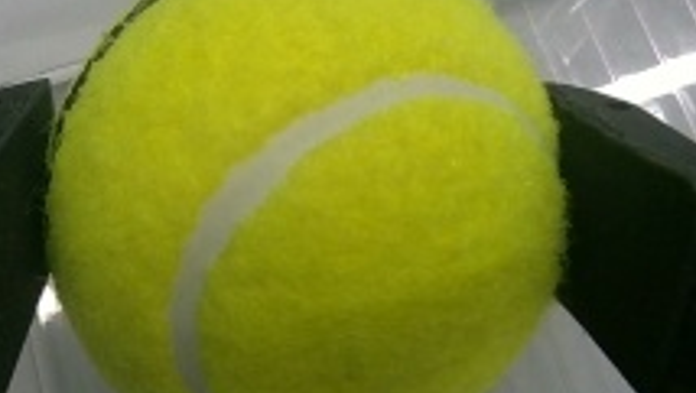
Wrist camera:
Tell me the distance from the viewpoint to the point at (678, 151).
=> about 0.09 m
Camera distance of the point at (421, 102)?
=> about 0.08 m
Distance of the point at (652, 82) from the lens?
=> about 0.15 m
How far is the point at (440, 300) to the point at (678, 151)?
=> about 0.03 m
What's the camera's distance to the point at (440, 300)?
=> about 0.08 m
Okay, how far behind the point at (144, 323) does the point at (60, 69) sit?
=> about 0.06 m
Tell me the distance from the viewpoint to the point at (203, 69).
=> about 0.08 m
